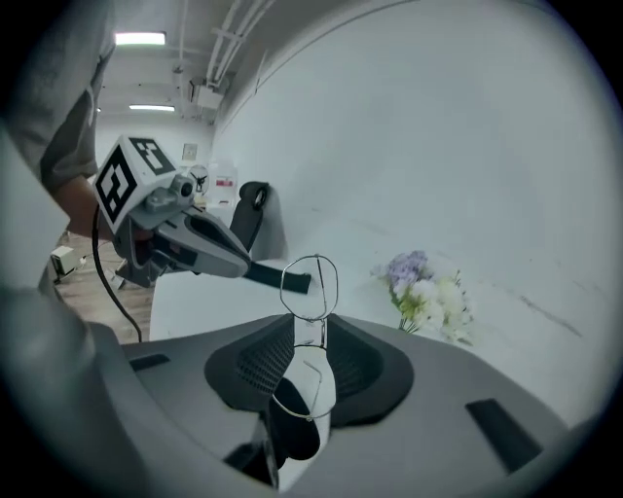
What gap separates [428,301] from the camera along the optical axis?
0.533 ft

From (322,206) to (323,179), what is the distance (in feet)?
0.352

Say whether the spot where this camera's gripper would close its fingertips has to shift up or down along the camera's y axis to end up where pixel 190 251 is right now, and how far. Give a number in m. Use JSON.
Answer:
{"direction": "up", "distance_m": 0.048}

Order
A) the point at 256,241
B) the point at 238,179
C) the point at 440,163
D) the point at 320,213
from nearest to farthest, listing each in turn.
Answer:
the point at 440,163
the point at 320,213
the point at 256,241
the point at 238,179

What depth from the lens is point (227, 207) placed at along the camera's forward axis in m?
1.445

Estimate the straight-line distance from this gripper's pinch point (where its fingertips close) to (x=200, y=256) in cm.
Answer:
10.8

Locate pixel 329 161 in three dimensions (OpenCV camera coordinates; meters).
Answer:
(0.064, -0.319, 0.509)

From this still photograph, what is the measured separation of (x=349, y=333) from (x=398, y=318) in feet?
1.334

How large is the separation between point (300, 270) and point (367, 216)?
40.4 centimetres

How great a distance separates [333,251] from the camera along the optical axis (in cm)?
54.0

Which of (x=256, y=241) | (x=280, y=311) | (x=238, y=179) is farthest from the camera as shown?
(x=238, y=179)

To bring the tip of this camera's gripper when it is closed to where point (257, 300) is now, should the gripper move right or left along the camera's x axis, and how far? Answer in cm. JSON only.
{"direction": "left", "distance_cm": 18.6}

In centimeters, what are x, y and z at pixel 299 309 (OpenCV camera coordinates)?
(-4.6, 21.9, 48.3)

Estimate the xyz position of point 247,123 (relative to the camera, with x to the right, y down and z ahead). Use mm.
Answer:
(-656, -1251, 1160)

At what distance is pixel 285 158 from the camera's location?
713mm

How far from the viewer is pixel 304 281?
1.956ft

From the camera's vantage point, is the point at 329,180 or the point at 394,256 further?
the point at 329,180

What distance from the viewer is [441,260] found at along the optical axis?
0.287 metres

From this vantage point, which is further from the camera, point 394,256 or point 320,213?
point 320,213

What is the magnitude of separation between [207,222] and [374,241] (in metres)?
0.409

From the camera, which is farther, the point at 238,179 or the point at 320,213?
the point at 238,179

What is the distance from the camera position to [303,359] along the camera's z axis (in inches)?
12.87

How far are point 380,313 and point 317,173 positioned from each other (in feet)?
1.836

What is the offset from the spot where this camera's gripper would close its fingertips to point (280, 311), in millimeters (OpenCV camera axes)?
(-98, 163, 351)

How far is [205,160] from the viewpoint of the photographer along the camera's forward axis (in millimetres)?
3937

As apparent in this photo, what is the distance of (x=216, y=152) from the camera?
2684mm

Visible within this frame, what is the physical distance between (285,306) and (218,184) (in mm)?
1467
